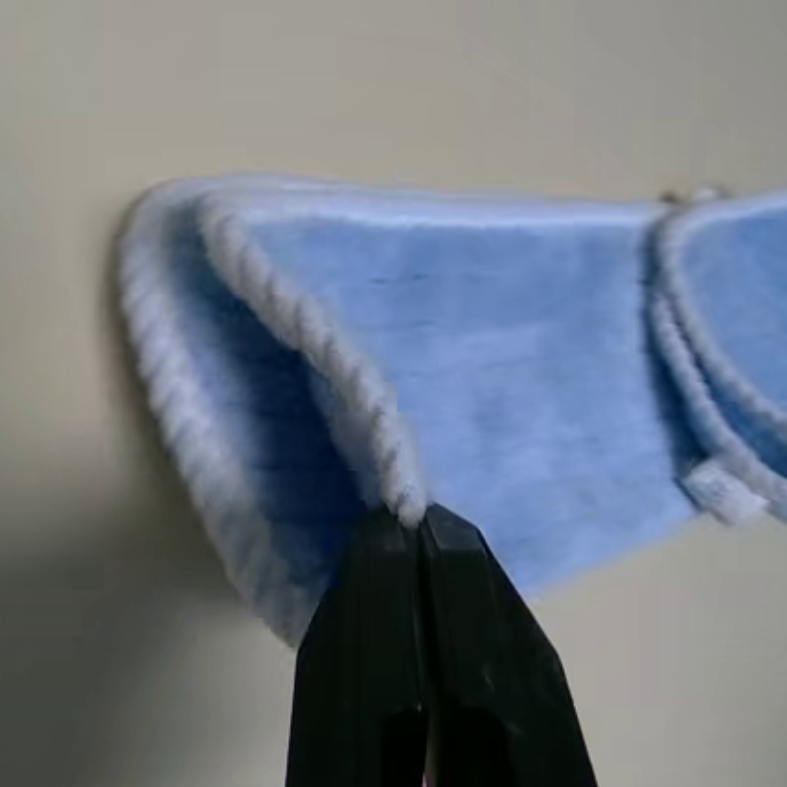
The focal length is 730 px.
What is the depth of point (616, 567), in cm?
23.1
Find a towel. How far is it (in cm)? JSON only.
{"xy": [581, 376], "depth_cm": 19.5}
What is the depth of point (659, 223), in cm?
25.0
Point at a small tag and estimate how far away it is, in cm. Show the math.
Position in the image: (712, 486)
Edges: (693, 471), (754, 519)
Size in pixels = sqrt((754 - 693)^2 + (519 - 471)^2) = 78 px
Physical size: about 2.5 cm
Distance = focal length * physical size / size in pixels = 730 * 2.5 / 78 = 23.4 cm
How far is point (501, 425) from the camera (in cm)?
17.6
